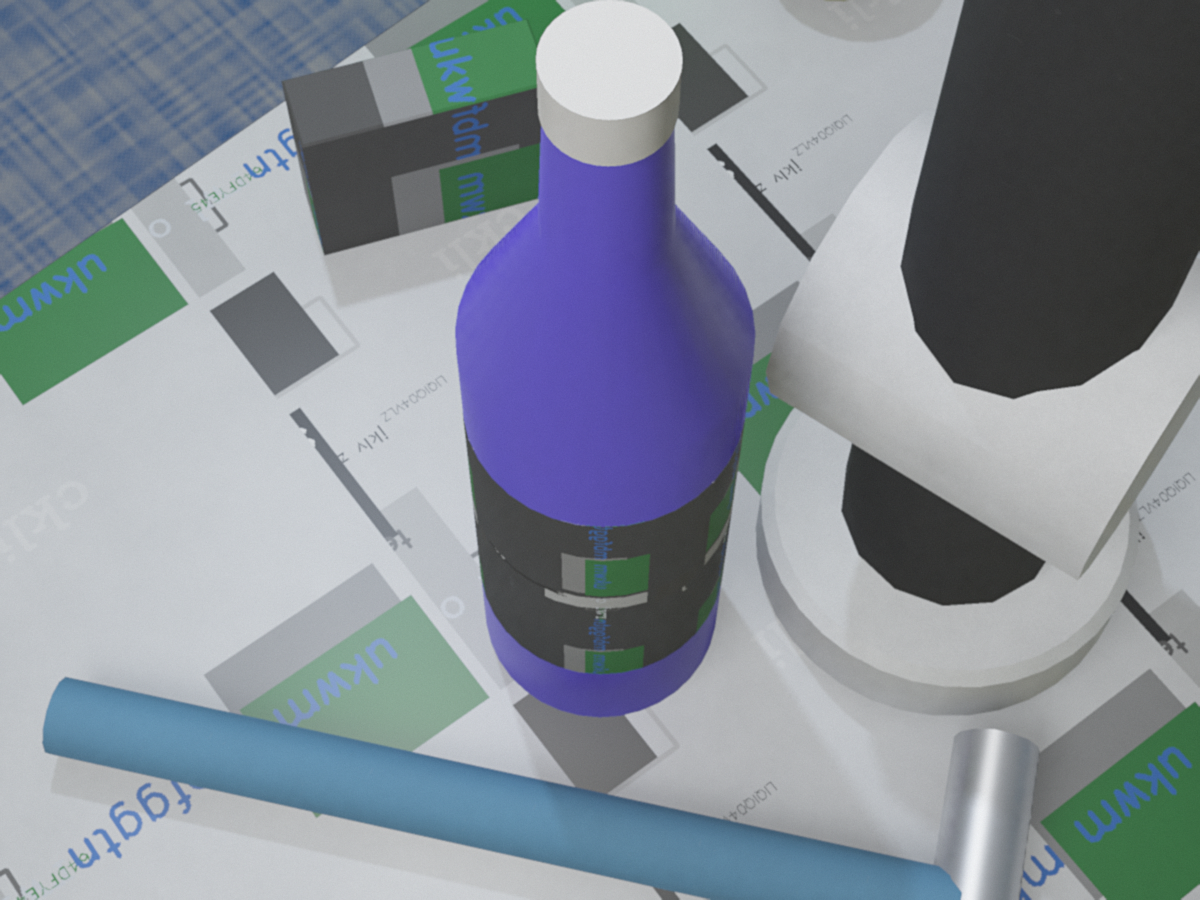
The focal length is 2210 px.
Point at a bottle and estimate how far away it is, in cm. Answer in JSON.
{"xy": [604, 387], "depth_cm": 52.4}
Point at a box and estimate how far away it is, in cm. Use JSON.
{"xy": [418, 136], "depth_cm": 73.5}
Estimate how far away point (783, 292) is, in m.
0.777
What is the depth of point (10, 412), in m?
0.755
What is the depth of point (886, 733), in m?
0.706
